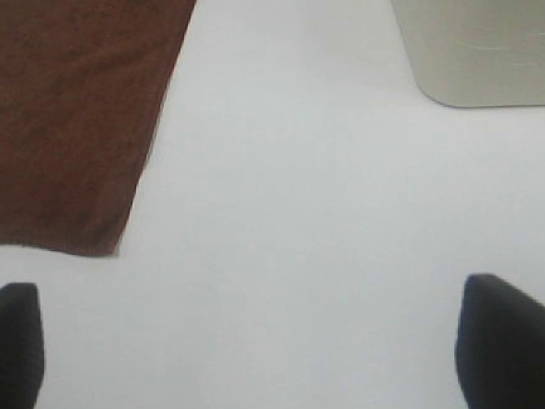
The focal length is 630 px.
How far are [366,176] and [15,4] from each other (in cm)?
33.3

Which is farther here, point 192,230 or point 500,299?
point 192,230

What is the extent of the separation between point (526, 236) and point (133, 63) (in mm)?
315

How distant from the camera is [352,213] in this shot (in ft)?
1.399

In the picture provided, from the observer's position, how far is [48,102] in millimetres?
466

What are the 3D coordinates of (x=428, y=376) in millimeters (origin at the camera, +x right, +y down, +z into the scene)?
(87, 96, 368)

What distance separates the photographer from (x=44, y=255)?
0.398 meters

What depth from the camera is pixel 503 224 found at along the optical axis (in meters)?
0.427

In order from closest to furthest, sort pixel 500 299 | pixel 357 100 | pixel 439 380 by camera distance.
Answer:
pixel 500 299
pixel 439 380
pixel 357 100

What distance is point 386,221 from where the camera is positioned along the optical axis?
1.390ft

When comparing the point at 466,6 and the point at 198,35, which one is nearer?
the point at 466,6

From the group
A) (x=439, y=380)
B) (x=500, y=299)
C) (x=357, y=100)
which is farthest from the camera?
(x=357, y=100)

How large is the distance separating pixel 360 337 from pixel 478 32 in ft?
0.688

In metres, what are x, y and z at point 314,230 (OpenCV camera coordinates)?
(0.028, 0.017, 0.418)

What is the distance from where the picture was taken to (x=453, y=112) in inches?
18.95

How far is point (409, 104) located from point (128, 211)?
0.746 ft

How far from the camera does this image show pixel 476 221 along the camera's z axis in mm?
427

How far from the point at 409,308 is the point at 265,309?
8.7cm

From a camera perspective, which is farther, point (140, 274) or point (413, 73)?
point (413, 73)

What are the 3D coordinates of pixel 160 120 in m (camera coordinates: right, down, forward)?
(-0.083, -0.062, 0.464)

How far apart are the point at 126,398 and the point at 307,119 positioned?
0.233m

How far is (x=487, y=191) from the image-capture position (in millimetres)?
442

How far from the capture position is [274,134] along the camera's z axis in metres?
0.462
